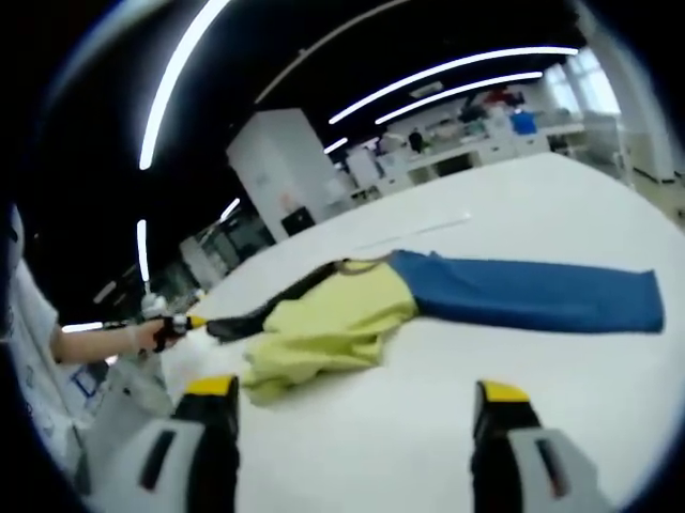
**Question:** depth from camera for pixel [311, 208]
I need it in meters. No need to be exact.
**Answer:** Approximately 2.9 meters.

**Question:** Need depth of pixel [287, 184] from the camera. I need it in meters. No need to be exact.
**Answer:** Approximately 2.7 meters.

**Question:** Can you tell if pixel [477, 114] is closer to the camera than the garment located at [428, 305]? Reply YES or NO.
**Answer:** NO.

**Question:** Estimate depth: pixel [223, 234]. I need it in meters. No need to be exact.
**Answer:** Approximately 5.2 meters.

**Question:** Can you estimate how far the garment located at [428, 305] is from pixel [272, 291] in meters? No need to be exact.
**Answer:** Approximately 0.5 meters.

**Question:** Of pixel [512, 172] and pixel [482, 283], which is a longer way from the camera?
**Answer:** Pixel [512, 172].

